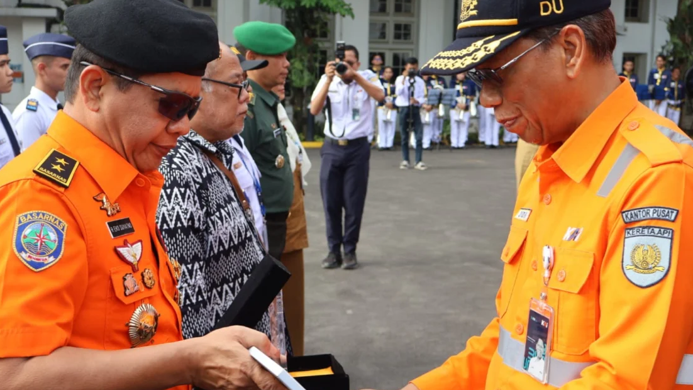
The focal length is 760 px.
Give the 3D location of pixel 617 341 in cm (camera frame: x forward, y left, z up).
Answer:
(155, -55, -30)

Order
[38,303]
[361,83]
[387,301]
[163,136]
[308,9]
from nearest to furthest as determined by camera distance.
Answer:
[38,303] < [163,136] < [387,301] < [361,83] < [308,9]

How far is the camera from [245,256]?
295 centimetres

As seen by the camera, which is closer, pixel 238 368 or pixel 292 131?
pixel 238 368

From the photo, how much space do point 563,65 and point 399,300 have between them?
16.7 feet

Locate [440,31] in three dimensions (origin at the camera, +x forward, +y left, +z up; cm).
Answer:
(2450, -304, 529)

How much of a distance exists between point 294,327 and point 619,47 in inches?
907

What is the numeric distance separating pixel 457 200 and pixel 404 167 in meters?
4.31

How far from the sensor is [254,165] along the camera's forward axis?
159 inches

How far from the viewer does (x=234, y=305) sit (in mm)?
2252

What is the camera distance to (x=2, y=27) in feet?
18.8

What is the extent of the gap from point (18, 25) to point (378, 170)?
38.7ft

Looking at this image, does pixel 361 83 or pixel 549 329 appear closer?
pixel 549 329

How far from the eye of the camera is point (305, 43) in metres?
21.8

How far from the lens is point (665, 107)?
22.5 meters

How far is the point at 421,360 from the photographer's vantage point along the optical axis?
5.28 meters

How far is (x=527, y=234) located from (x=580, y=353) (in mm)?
397

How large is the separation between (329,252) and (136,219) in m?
6.35

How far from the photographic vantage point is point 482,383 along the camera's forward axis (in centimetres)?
224

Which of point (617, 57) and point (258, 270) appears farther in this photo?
point (617, 57)

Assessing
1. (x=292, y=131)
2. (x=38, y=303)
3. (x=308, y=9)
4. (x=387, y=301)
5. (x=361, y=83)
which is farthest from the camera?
(x=308, y=9)

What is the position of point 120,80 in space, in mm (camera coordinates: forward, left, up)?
(1834, 551, 279)

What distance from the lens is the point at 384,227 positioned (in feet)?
32.6
